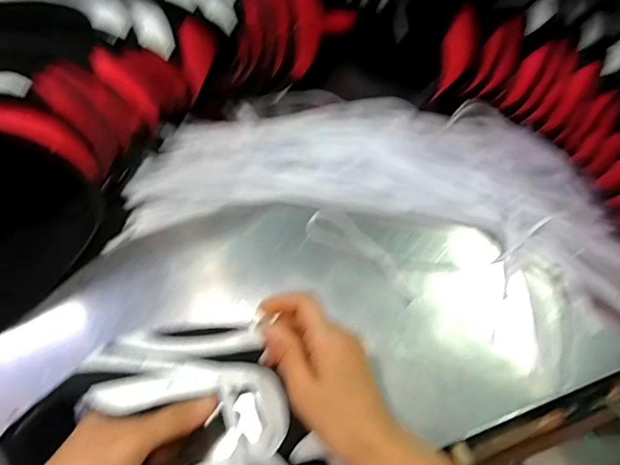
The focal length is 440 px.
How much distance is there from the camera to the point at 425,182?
453 millimetres

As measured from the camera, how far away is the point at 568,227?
415 millimetres

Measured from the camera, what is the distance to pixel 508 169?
447 millimetres

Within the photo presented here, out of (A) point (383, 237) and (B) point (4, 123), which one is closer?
(B) point (4, 123)

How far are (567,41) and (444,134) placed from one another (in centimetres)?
14.2

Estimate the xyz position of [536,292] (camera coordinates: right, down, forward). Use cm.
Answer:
(21.6, 5.7, 41.0)

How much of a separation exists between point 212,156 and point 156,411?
0.844ft

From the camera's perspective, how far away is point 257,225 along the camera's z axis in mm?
447

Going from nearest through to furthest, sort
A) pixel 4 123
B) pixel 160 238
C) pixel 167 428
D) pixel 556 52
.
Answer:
pixel 167 428
pixel 4 123
pixel 556 52
pixel 160 238

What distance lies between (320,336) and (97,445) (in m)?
0.150

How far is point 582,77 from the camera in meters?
0.376

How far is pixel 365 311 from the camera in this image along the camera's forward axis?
0.411 meters

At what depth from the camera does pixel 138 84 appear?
0.406m

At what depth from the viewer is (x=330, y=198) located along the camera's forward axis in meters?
0.451

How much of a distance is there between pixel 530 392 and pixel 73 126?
0.451 meters

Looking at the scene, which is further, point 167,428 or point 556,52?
point 556,52

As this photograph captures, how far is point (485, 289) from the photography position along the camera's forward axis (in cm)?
41.3

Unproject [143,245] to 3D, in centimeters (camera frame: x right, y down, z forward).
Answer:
(-16.4, 1.3, 45.1)

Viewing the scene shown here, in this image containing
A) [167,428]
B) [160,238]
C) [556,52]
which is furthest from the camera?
[160,238]

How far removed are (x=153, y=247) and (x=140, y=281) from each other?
36 mm

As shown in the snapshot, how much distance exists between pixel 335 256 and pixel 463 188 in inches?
5.93

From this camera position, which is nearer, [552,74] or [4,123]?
[4,123]

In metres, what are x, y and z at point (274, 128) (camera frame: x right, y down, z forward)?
(-0.038, -0.112, 0.484)
